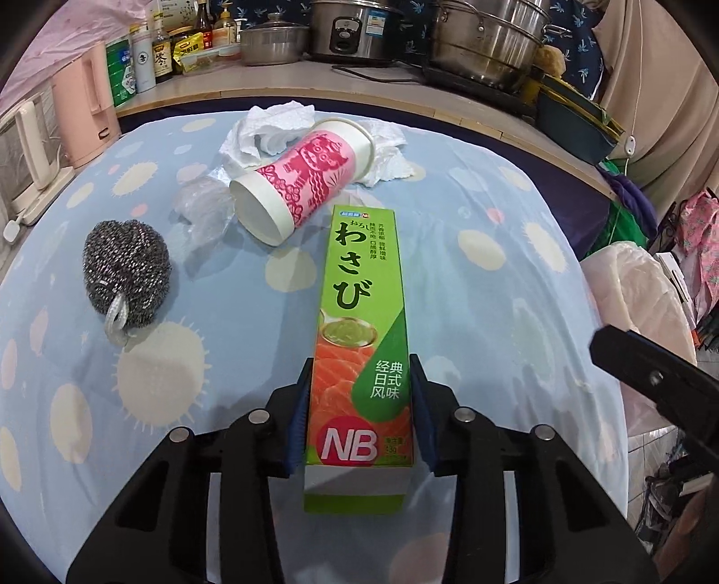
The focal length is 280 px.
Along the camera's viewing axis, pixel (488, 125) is 349 millimetres out.
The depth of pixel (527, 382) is 145 millimetres.
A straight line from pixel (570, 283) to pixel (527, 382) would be 132 millimetres long.
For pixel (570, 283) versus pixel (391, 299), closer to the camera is pixel (391, 299).
